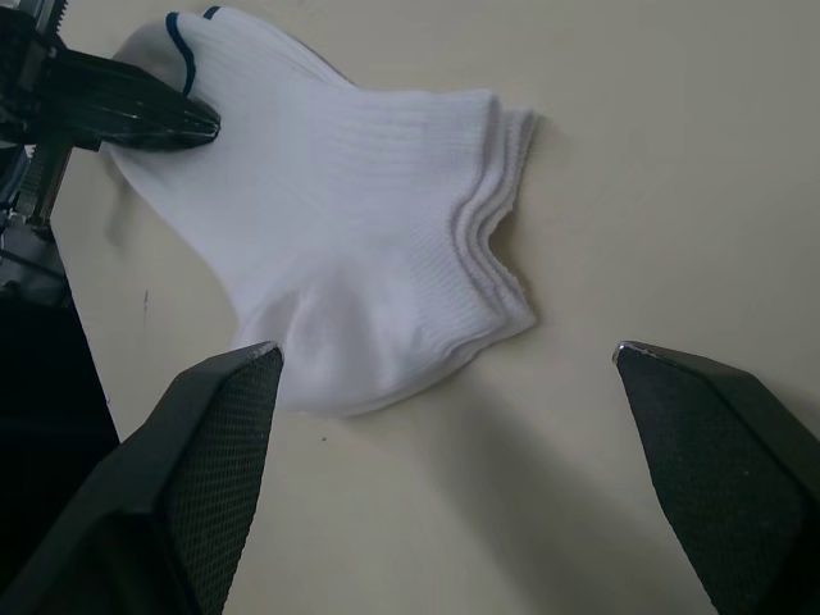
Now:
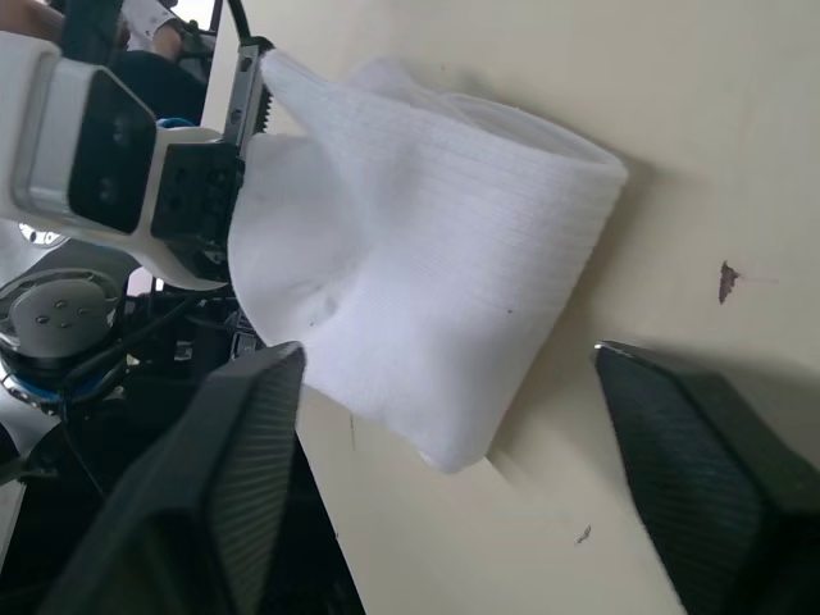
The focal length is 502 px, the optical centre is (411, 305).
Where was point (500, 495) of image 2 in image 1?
hidden
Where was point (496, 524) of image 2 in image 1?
hidden
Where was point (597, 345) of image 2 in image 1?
moved
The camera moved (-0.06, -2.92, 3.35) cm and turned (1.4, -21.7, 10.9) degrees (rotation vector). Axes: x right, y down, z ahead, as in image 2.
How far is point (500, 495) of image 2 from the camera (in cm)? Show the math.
Same point in image 1: hidden, so can't triangulate
Depth by eye ≈ 12.8 cm
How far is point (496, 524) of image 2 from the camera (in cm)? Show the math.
Same point in image 1: hidden, so can't triangulate
Depth by eye ≈ 12.9 cm
